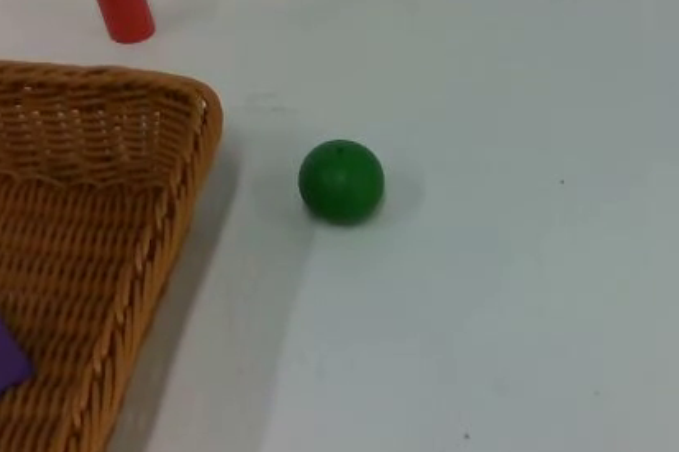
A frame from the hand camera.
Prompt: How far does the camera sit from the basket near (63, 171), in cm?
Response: Close to 53.7 centimeters.

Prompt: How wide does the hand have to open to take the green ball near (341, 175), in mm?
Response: It measures about 43 millimeters.

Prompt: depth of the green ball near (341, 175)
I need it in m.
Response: That's 0.490 meters.

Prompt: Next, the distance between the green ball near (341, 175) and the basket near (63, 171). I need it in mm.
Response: It comes to 160 millimeters.

